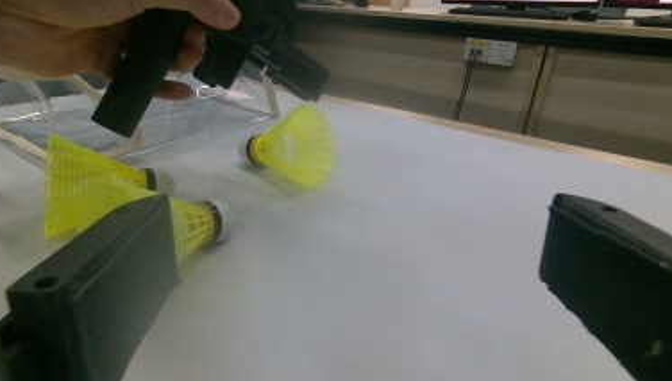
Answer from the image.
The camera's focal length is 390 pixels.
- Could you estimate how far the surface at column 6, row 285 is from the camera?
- 20 centimeters
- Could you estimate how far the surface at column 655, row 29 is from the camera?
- 116 centimeters
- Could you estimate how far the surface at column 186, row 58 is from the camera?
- 24 centimeters
